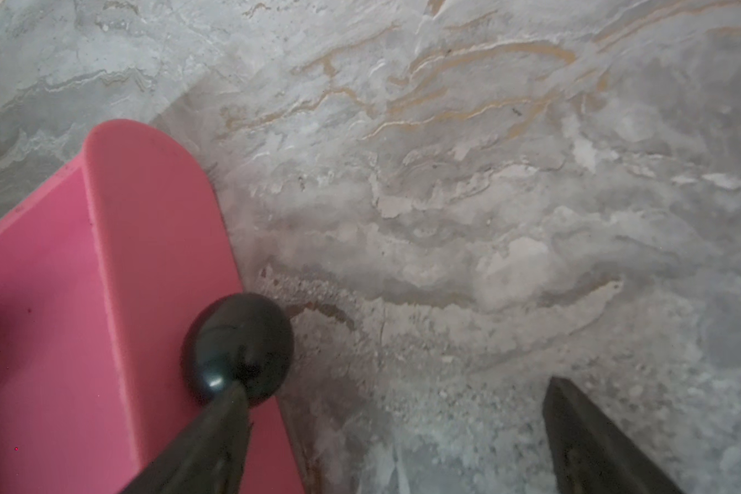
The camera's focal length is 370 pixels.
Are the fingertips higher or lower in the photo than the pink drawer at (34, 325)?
The fingertips are lower in the photo.

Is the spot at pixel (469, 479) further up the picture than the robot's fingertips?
No.

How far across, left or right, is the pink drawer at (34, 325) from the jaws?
Lining my fingers up with the pink drawer at (34, 325) takes a sideways move of 17.5 centimetres left.

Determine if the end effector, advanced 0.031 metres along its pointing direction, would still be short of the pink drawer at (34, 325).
yes

